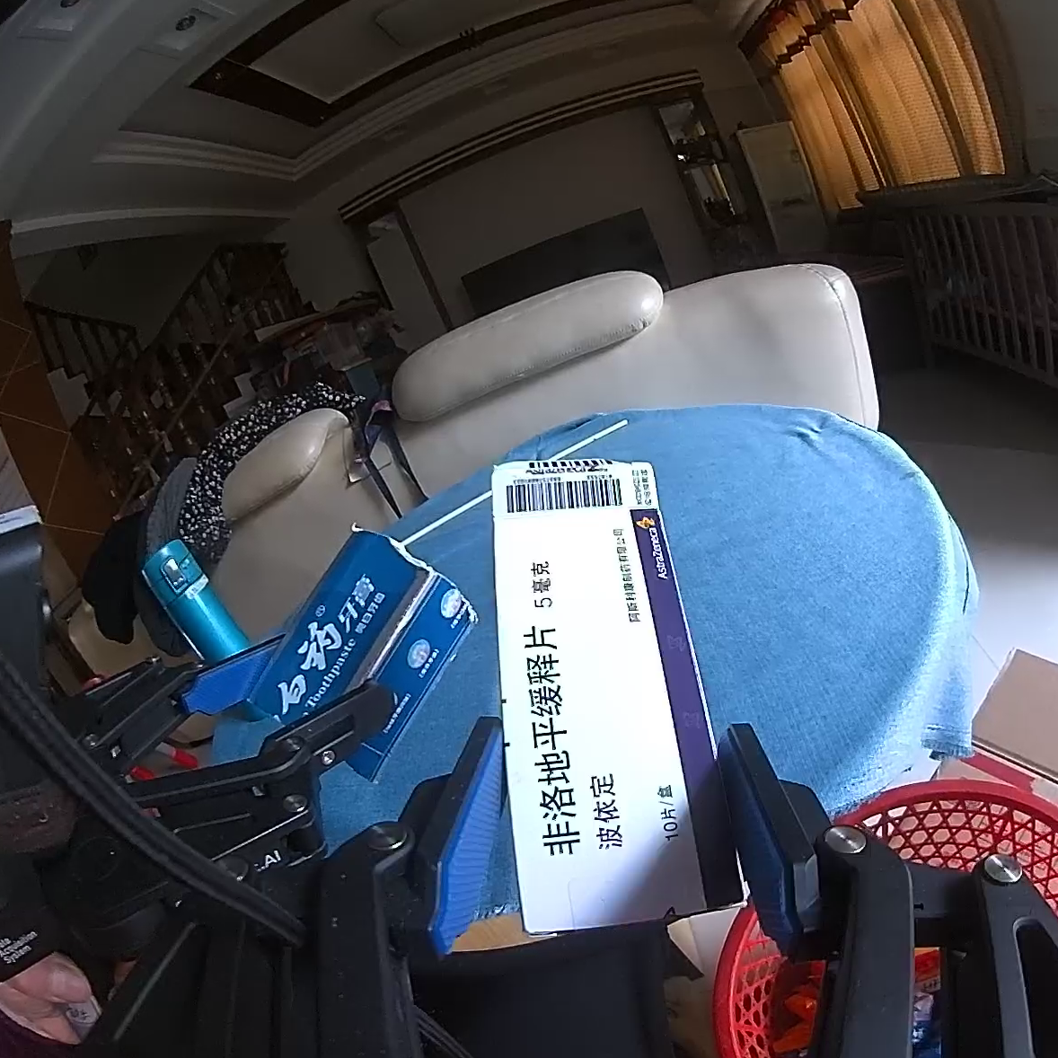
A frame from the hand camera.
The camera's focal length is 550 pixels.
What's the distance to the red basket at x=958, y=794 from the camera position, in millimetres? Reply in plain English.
The red basket at x=958, y=794 lies at roughly 265 millimetres from the camera.
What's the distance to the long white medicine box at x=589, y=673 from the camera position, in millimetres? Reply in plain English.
The long white medicine box at x=589, y=673 lies at roughly 121 millimetres from the camera.
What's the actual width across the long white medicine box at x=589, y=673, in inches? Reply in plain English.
To grasp the long white medicine box at x=589, y=673, the gripper must open about 1.8 inches.
